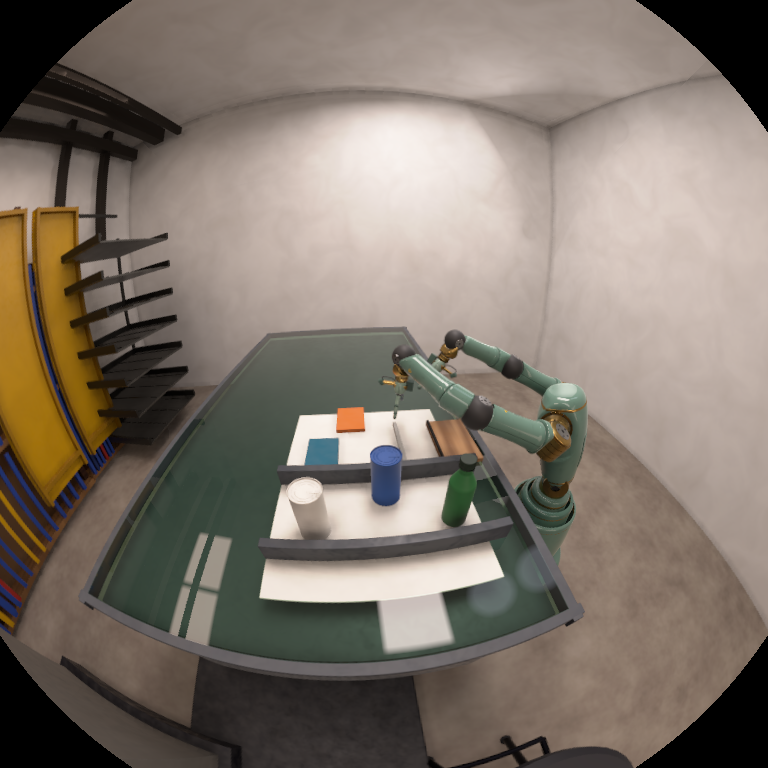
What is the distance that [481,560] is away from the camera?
17.49 inches

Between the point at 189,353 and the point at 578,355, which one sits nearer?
the point at 578,355

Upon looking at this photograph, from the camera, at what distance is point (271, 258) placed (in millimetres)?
2477

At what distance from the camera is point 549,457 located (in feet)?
2.17

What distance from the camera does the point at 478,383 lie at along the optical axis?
3.05 metres

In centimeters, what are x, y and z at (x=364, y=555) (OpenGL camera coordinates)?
(-3.6, -32.1, -44.9)

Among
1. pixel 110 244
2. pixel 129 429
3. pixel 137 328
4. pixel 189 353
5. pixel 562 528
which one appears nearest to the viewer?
pixel 562 528

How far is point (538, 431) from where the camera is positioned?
63.2 centimetres

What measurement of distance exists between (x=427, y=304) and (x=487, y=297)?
722mm

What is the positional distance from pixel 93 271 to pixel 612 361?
5337 mm

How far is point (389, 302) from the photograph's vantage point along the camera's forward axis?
282.8 centimetres

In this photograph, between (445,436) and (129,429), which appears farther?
(129,429)

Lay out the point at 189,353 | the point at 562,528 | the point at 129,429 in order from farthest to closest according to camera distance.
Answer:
the point at 189,353, the point at 129,429, the point at 562,528

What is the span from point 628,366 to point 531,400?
1.12 m

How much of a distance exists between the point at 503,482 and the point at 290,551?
52.8 cm

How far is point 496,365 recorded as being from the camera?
87.0 centimetres

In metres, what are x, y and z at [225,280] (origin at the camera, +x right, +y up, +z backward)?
(-1.706, 1.114, -2.497)

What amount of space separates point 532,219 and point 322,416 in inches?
127.02

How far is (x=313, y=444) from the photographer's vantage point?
2.516 ft

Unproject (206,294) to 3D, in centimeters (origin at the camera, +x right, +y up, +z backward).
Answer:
(-197.2, 99.4, -252.4)

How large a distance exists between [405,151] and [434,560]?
317.9cm

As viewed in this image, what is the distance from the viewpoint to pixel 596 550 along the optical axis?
1056 millimetres
